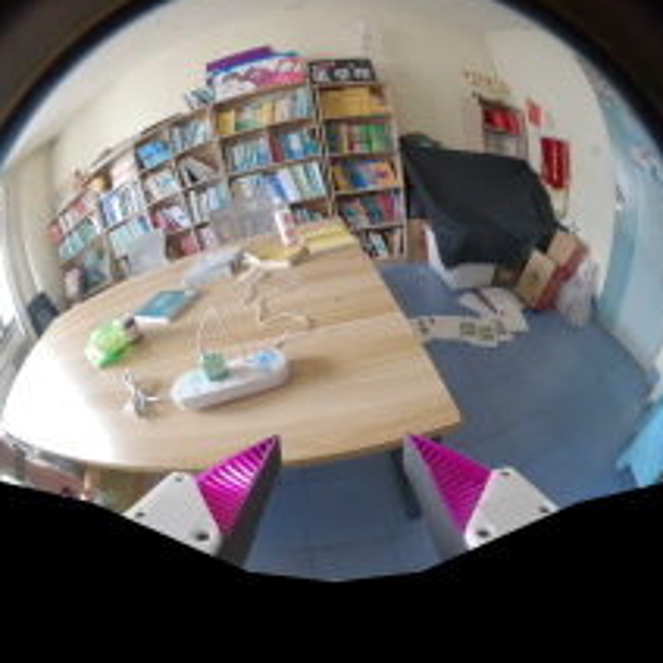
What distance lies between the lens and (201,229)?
2173 mm

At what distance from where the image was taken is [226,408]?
46.0 centimetres

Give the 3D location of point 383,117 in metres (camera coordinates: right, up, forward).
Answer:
(0.431, 1.827, 1.753)

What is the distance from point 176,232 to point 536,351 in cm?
303.3

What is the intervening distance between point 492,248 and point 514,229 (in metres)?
0.282

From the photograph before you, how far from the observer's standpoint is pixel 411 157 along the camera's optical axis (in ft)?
6.018

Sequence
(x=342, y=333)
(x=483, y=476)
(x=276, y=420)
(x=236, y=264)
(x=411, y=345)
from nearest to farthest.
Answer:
1. (x=483, y=476)
2. (x=276, y=420)
3. (x=411, y=345)
4. (x=342, y=333)
5. (x=236, y=264)

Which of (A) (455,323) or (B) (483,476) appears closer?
(B) (483,476)

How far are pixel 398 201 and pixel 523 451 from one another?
214.8 cm

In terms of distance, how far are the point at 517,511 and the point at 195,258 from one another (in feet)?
5.055

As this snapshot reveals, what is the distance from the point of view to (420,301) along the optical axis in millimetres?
1917

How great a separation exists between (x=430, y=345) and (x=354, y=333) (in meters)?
1.112

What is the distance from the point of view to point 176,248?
7.390 ft

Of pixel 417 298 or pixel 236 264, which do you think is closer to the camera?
pixel 236 264

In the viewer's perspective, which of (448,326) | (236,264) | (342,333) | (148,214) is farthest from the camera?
(148,214)

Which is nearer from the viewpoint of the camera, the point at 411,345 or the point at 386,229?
the point at 411,345

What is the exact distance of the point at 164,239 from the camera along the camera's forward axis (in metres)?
2.072

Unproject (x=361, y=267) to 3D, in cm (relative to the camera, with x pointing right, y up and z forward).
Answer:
(9.1, 19.7, 82.1)

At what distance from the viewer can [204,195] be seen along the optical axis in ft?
6.494

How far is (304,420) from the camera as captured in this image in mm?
415

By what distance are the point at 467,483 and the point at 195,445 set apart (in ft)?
1.450

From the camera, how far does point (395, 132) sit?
178.6 cm

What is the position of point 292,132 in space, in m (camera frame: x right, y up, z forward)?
(-0.328, 1.639, 1.796)
